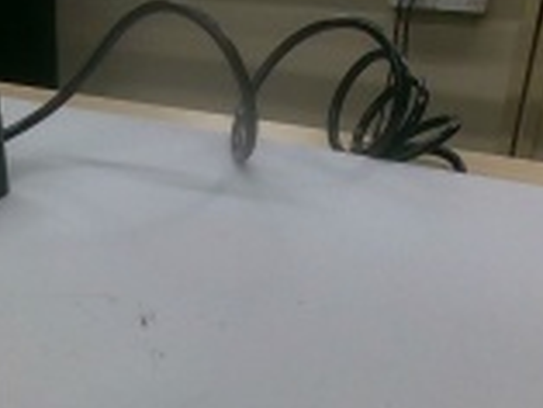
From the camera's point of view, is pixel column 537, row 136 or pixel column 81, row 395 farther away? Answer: pixel column 537, row 136
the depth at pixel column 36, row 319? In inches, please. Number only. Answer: 11.0
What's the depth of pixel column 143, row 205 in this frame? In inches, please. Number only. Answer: 15.1
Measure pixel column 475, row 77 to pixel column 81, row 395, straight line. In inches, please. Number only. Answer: 54.6
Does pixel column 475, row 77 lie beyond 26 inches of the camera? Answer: yep
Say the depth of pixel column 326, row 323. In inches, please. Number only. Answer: 11.5
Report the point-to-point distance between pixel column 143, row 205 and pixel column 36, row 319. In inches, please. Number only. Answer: 4.6
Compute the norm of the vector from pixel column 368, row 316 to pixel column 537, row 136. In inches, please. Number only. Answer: 51.7
